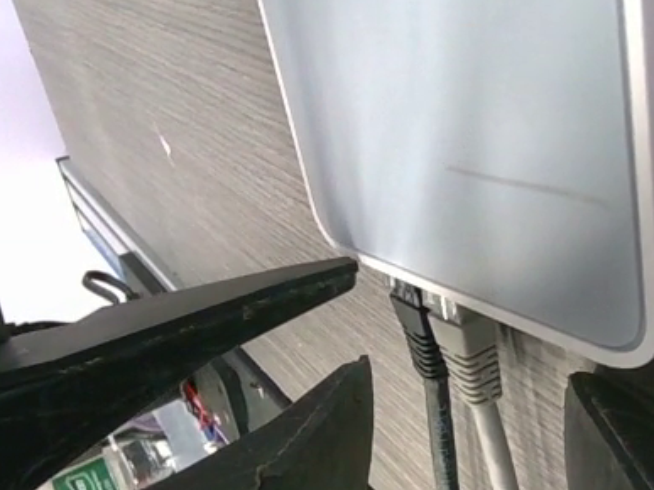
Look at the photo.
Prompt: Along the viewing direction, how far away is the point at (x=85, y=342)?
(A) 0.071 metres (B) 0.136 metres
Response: B

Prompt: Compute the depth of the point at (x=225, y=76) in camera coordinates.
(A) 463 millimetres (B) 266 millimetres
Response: B

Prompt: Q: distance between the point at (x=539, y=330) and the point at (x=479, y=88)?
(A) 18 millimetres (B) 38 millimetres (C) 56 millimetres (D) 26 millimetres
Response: B

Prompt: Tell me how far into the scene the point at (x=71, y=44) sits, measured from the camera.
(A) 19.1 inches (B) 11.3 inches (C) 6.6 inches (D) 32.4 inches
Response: A

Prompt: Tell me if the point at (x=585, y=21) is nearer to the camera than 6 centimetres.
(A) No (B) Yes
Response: A

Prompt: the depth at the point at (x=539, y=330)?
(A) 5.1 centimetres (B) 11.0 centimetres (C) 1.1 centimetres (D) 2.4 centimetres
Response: B

